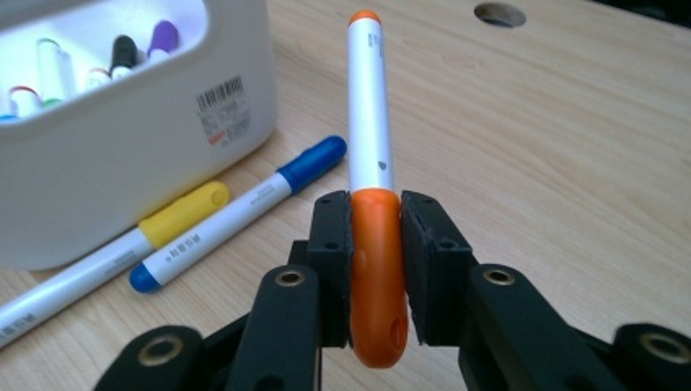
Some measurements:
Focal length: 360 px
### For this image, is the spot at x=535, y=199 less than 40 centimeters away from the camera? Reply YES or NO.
YES

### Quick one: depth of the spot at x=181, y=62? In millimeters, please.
143

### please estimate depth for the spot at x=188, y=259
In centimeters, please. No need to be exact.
17

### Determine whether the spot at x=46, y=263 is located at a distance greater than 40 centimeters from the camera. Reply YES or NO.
NO

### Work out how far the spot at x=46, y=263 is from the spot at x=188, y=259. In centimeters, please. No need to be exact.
6

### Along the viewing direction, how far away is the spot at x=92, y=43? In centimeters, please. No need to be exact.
29

